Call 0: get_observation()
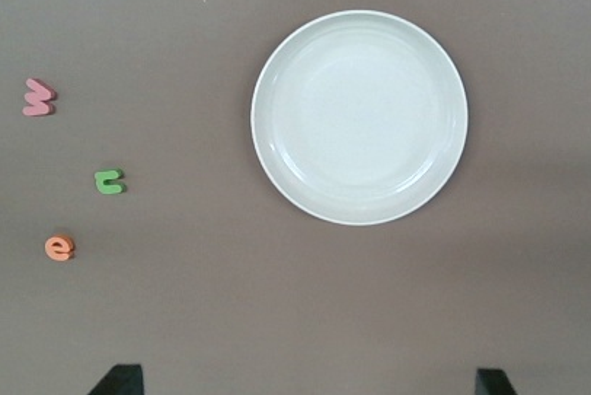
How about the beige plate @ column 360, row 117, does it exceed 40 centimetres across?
No.
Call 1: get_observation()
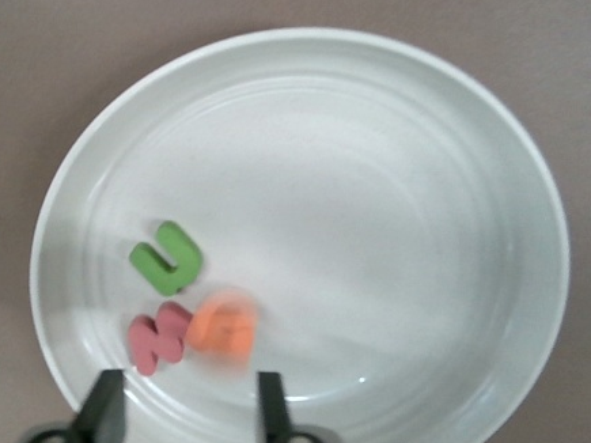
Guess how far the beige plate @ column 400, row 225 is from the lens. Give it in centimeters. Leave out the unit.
20.7
